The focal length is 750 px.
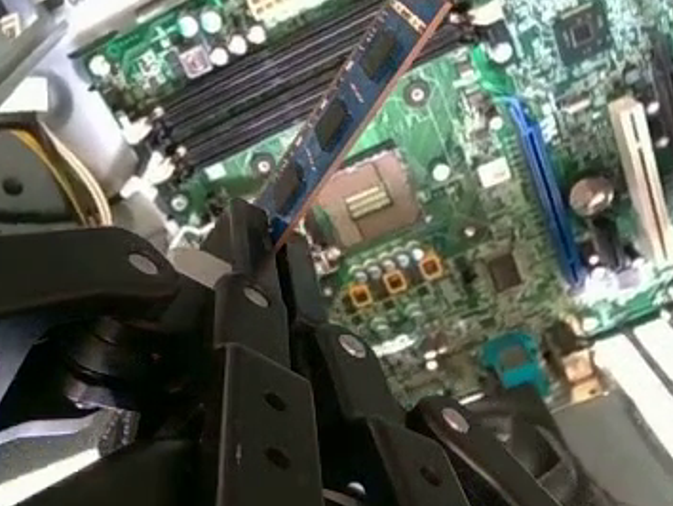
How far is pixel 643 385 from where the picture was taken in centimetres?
38.0

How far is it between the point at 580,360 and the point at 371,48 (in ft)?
0.949

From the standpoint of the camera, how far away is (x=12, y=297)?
83mm

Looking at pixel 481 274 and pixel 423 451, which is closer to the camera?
pixel 423 451

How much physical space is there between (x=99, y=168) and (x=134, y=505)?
0.297 metres

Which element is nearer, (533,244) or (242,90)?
(242,90)

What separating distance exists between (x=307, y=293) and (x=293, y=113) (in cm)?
20.6

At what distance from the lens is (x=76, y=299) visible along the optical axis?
0.091 meters

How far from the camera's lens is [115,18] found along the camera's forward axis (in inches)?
12.42

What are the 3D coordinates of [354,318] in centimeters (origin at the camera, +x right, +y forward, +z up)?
(0.8, 39.4, -3.4)

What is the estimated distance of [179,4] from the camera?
0.310m

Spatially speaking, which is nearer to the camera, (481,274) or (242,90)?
(242,90)

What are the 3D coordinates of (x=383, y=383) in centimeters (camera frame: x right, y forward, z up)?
(0.7, 11.9, -2.0)

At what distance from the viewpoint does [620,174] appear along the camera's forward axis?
373 millimetres

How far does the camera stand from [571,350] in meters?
0.393

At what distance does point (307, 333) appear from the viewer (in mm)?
125

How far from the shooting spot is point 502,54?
0.337 m

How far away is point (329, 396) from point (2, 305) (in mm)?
48

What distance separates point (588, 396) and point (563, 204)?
0.314ft

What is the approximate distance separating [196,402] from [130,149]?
0.872ft

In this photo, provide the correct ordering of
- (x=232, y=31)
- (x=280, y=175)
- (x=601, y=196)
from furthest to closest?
(x=601, y=196) > (x=232, y=31) > (x=280, y=175)

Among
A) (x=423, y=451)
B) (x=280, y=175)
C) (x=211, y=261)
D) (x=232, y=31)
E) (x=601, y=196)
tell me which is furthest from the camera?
(x=601, y=196)

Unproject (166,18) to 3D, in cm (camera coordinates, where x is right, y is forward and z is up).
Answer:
(-7.1, 31.1, 9.9)
